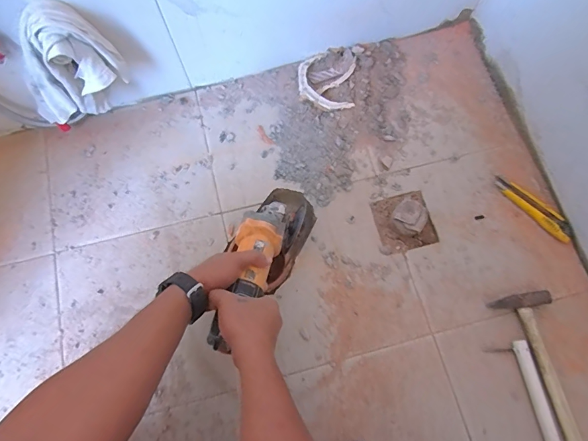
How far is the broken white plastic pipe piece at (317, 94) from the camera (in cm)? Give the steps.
Edge pixels: (297, 68), (355, 68)
Real size across the view: about 11.2 cm
Apparent size = 355 - 297 = 58 px
Focal length: about 380 px
Distance = focal length * real size / apparent size = 380 * 11.2 / 58 = 73.4 cm
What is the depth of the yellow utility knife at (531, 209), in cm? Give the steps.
Edge pixels: (495, 175), (571, 240)
Real size across the view: about 17.9 cm
Apparent size = sqrt((571 - 495)^2 + (240 - 175)^2) = 100 px
Distance = focal length * real size / apparent size = 380 * 17.9 / 100 = 68.0 cm
